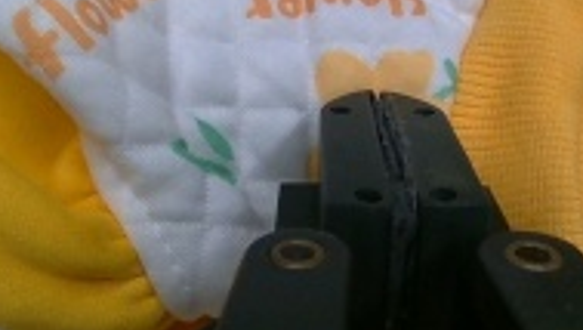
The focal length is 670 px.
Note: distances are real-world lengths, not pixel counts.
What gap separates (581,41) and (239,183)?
0.064m

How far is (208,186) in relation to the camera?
0.093m

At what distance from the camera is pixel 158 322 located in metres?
0.094

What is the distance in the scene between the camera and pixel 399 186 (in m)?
0.082

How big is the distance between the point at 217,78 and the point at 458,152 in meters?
0.035

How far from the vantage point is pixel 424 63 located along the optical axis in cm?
10.2

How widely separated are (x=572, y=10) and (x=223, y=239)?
0.071 meters

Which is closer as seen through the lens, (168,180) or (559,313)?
(559,313)

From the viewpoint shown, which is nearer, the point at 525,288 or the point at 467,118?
the point at 525,288

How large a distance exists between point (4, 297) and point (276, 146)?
0.135 feet

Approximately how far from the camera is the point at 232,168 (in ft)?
0.308

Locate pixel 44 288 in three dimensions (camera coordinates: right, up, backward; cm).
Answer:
(-3.2, -1.6, -8.9)

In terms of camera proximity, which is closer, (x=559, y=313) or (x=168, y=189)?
(x=559, y=313)

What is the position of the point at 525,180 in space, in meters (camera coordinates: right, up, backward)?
(0.032, -0.002, -0.092)

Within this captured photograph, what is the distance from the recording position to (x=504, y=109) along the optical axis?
96mm

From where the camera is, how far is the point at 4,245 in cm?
9.4

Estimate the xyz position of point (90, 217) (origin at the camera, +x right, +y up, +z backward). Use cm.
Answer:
(-2.6, -0.7, -9.0)

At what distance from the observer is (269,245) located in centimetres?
7.2

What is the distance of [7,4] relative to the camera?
8.3 cm

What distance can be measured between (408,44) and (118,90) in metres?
0.043

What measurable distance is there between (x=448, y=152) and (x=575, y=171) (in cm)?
2.0
